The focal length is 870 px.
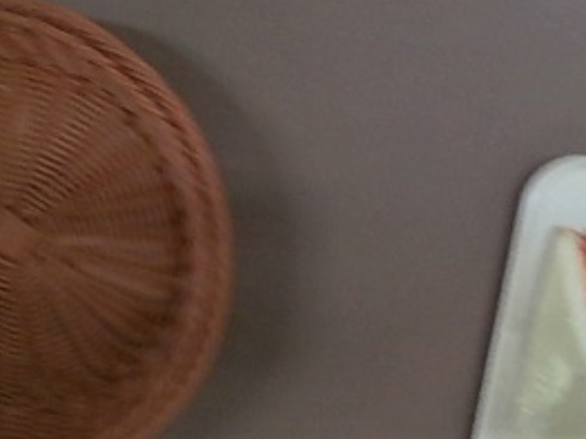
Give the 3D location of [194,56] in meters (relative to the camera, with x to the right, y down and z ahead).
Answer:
(-0.059, -0.099, 0.528)

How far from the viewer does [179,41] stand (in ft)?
1.73

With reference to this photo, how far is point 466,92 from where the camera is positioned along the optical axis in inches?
20.07

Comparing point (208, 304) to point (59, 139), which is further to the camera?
point (59, 139)

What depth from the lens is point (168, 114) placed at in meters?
0.48

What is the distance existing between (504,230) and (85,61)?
0.873 feet

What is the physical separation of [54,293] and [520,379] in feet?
0.98

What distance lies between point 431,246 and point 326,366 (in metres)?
0.10

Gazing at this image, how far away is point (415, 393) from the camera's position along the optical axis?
1.792 ft

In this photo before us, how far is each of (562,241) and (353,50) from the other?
17.0cm

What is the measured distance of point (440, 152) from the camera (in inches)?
20.39

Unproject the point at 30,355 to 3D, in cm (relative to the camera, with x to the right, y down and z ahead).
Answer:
(-16.9, 8.8, 56.2)

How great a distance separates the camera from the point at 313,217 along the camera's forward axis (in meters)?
0.54

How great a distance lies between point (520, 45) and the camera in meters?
0.50

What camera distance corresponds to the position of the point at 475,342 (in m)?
0.54

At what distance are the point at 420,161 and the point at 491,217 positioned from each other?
55 millimetres

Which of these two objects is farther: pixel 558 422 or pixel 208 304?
pixel 558 422

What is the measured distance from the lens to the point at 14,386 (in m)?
0.56

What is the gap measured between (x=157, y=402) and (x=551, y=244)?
0.25m

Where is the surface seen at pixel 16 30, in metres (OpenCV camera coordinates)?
(-0.156, -0.107, 0.496)
